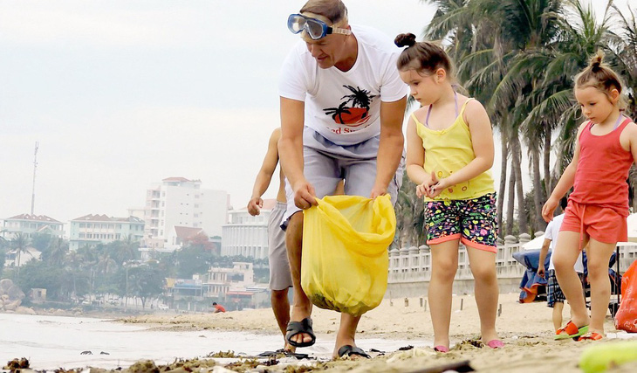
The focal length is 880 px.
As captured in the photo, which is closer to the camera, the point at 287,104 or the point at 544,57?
the point at 287,104

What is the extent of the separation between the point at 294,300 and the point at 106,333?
33.5 ft

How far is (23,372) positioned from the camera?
3541mm

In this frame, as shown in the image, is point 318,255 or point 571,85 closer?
point 318,255

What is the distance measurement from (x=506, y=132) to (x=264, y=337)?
75.9 feet

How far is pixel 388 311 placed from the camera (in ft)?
74.2

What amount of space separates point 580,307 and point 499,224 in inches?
1385

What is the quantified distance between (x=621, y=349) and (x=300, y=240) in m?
2.89

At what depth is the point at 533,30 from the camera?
30.8m

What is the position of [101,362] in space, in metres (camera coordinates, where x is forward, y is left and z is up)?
(4.86, 1.20, -0.97)

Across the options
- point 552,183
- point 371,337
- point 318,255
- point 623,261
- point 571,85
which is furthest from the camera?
point 552,183

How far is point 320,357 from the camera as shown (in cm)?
506

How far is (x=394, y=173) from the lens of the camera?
4992 mm

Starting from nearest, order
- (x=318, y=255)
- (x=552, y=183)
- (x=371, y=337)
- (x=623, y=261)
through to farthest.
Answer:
(x=318, y=255), (x=371, y=337), (x=623, y=261), (x=552, y=183)

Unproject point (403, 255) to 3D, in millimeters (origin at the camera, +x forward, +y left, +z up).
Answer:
(39656, -3829, -3103)

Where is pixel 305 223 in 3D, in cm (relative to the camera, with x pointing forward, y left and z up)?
(457, 7, -19)

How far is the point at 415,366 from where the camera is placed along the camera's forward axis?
9.41 ft

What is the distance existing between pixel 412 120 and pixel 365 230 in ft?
2.55

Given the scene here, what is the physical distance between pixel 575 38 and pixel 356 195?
25383 mm

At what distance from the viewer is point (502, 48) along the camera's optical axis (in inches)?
1260

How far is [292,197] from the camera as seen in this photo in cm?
497

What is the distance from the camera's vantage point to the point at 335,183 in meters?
5.19

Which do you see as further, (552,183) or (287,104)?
(552,183)
